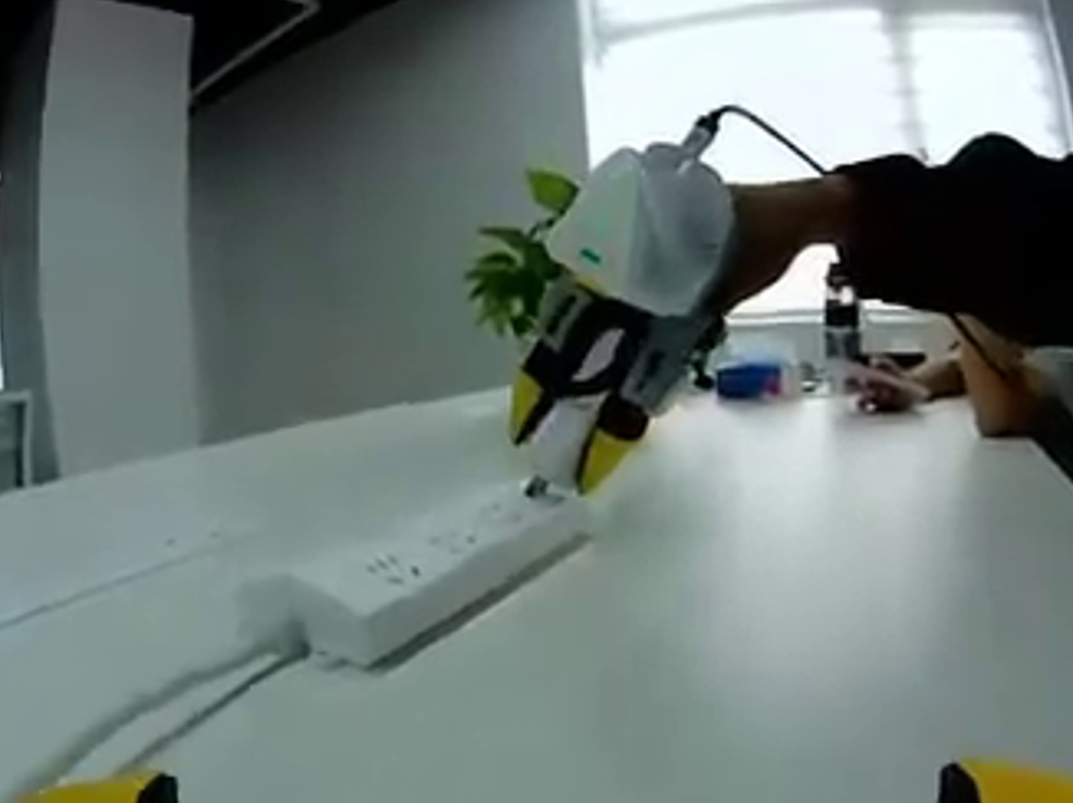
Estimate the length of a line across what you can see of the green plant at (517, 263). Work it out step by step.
Actual span ≈ 26.1 cm
Endpoints: (493, 326), (552, 172)
Apparent span = √((552 − 493)² + (326 − 172)²) = 165 px
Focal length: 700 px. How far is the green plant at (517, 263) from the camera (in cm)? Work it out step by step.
Depth = focal length × actual span / apparent span = 700 × 26.1 / 165 = 110.7 cm
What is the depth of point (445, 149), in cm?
272.2
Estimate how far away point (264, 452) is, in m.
0.865
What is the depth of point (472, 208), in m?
2.708
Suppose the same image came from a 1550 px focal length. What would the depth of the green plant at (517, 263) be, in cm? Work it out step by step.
Depth = focal length × actual span / apparent span = 1550 × 26.1 / 165 = 245.2 cm
